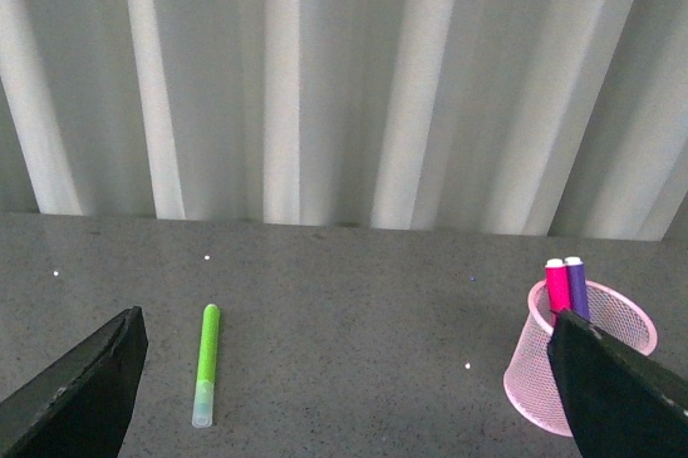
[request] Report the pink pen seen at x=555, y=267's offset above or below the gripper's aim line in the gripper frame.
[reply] 14.8 centimetres down
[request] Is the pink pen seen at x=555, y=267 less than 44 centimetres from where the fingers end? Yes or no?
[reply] Yes
